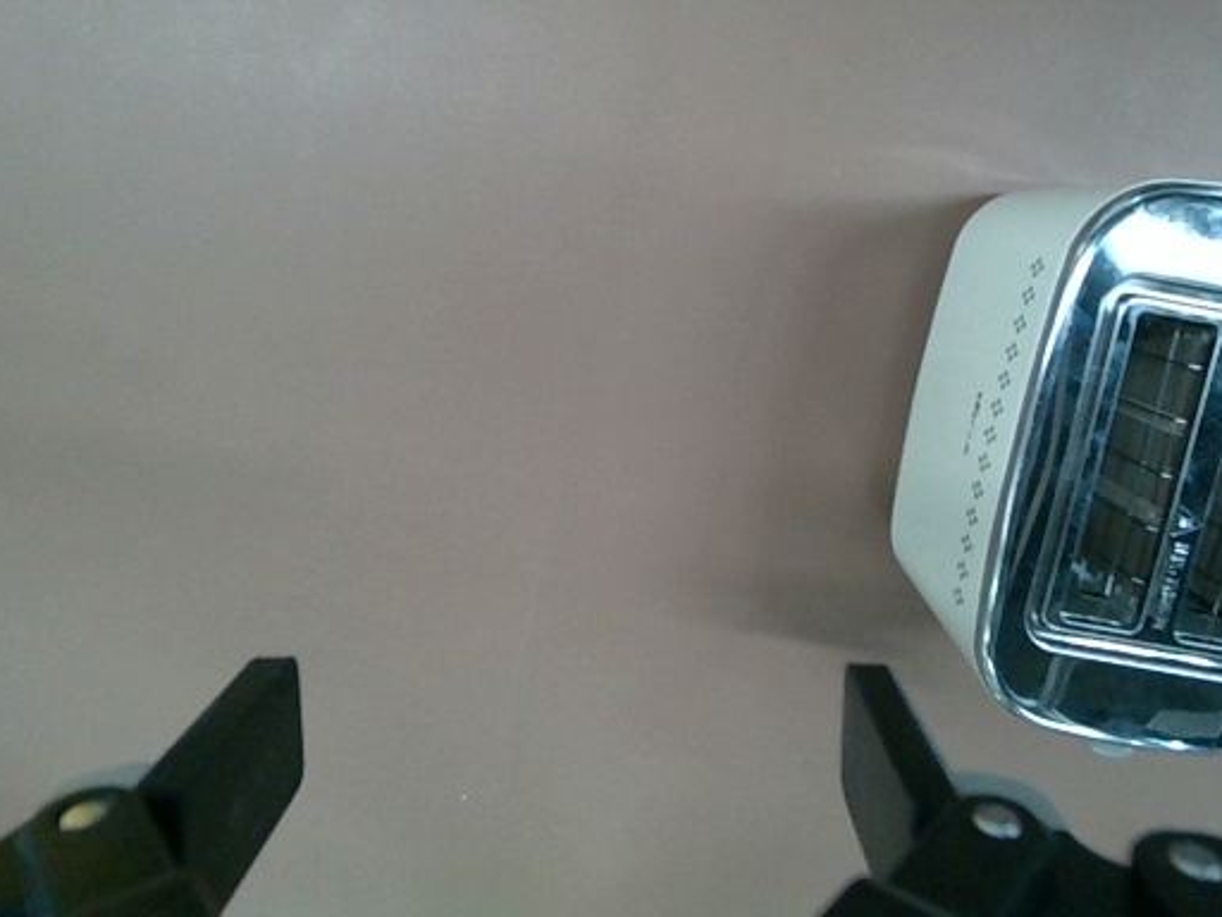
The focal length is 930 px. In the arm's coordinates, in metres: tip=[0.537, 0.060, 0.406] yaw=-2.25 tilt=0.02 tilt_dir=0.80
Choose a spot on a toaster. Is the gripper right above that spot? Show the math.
Toaster: pixel (1151, 409)
Where the gripper would land: (633, 370)
Offset right in the image ~ 0.232 m
Offset up in the image ~ 0.002 m
Image right, in the arm's axes = (cos(yaw), sin(yaw)) = (cos(-2.25), sin(-2.25)) = (-0.628, -0.778)
Image up, in the arm's axes = (-sin(yaw), cos(yaw)) = (0.778, -0.628)
Move = offset right * image right + offset up * image up = 0.232 * (-0.628, -0.778) + 0.002 * (0.778, -0.628) = (-0.144, -0.182) m
Goal = tip + move = (0.537, 0.060) + (-0.144, -0.182) = (0.393, -0.122) m
Distance to move = sqrt((-0.144)**2 + (-0.182)**2) = 0.232 m
Lined up (within 0.02 m)? 0.232 >= 0.02, so no
